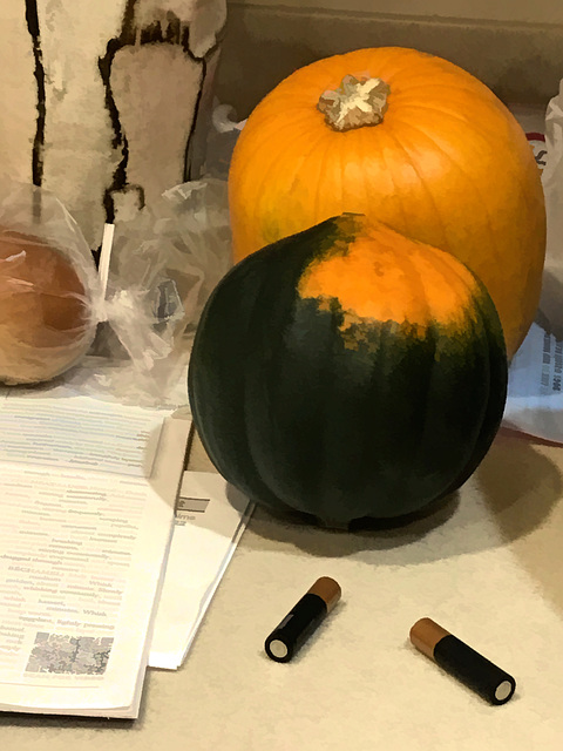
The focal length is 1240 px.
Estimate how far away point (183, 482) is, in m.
0.68
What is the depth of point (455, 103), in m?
0.69
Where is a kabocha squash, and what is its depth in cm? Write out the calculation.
Position in the image: (347, 373)
Edge pixels: (190, 390), (504, 357)
Size in pixels = √((504 - 190)² + (390 - 357)²) = 316 px
Real size ≈ 15.2 cm
Distance = focal length × real size / size in pixels = 1240 × 15.2 / 316 = 59.6 cm
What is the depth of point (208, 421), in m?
0.63
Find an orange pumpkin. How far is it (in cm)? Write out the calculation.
Position in the image: (398, 167)
Edge pixels: (250, 115), (543, 218)
Size in pixels = √((543 - 250)² + (218 - 115)²) = 311 px
Real size ≈ 17.1 cm
Distance = focal length × real size / size in pixels = 1240 × 17.1 / 311 = 68.2 cm
